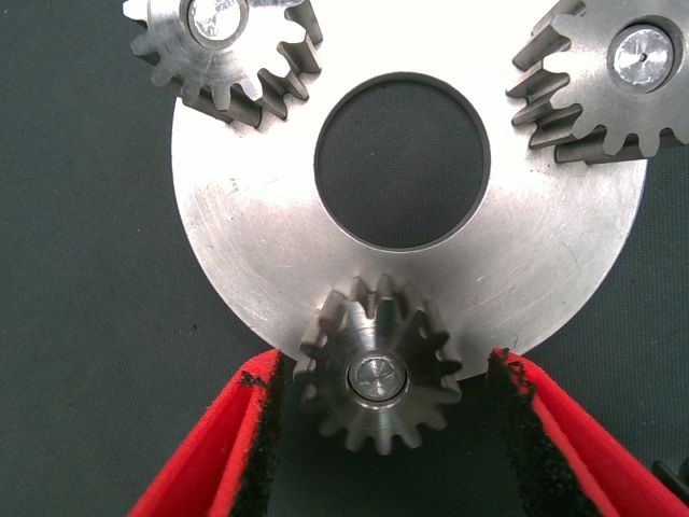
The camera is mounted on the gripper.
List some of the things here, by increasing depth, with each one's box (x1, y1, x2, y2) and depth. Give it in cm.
metal gear: [508, 0, 689, 164]; 8.5 cm
metal gear: [123, 0, 322, 126]; 9.1 cm
metal gear: [294, 277, 461, 455]; 9.8 cm

